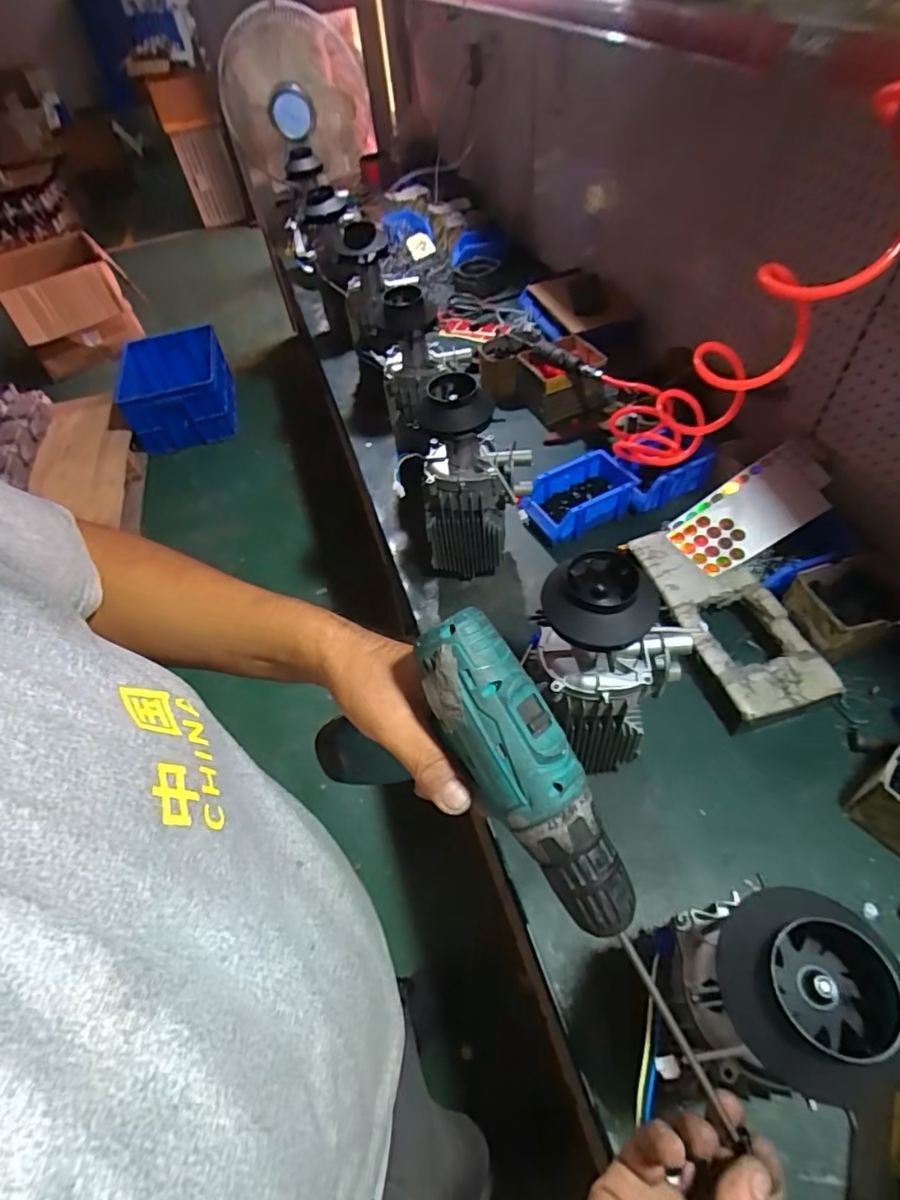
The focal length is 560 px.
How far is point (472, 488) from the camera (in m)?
0.786
